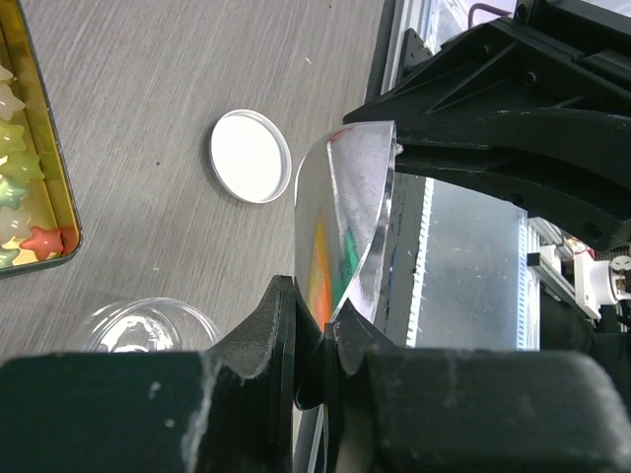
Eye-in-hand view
In the real scene, the spot at column 332, row 215 and the spot at column 239, row 265 are separated by 0.228 meters, point to point.
For the spot at column 481, row 299 versus the spot at column 239, row 265, closer to the camera is the spot at column 239, row 265.
The spot at column 582, row 386 and the spot at column 75, row 159 are 0.298 meters apart.
Straight-line distance, the spot at column 27, row 340 to the spot at column 481, row 299: 0.619 meters.
The depth of the spot at column 332, row 215 is 0.121 meters.
